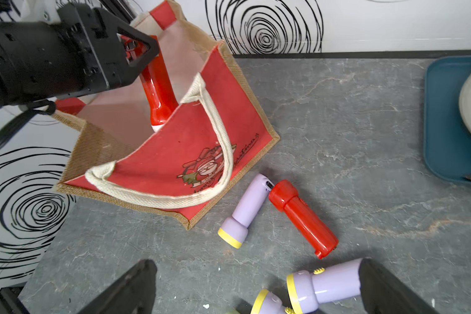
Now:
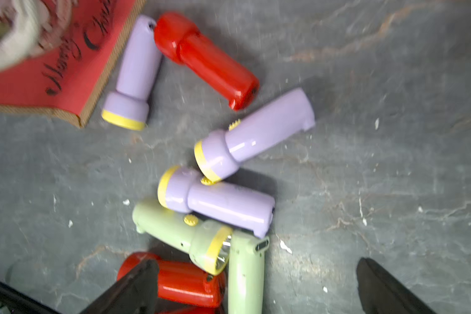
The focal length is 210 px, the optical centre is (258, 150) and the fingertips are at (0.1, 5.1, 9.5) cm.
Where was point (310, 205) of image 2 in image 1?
out of view
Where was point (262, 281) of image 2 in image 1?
out of view
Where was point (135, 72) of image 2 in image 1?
[248, 209]
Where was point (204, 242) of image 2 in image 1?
out of view
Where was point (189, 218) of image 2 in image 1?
out of view
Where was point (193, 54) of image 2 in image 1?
[294, 210]
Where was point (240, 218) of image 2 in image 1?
out of view
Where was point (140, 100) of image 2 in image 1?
[245, 227]
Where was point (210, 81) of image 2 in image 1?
[304, 232]
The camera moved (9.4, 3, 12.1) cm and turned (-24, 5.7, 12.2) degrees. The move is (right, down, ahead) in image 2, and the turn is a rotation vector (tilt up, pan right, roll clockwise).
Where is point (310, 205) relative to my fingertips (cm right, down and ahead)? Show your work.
Match in image 1: out of view, so can't triangulate
Estimated depth ≈ 22.1 cm
Right of the camera ≈ 5.5 cm
Down from the camera ≈ 5.4 cm
Offset = (right, down, depth) - fingertips = (5.5, 5.4, 22.1) - (0.1, 5.1, 9.5) = (5.4, 0.3, 12.6) cm
Between the fingers? no
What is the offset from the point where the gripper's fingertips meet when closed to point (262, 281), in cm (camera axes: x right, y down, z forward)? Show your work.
Match in image 1: out of view, so can't triangulate
Estimated depth ≈ 21.7 cm
Right of the camera ≈ 0.5 cm
Down from the camera ≈ 12.7 cm
Offset = (right, down, depth) - fingertips = (0.5, 12.7, 21.7) - (0.1, 5.1, 9.5) = (0.4, 7.6, 12.2) cm
Between the fingers? no
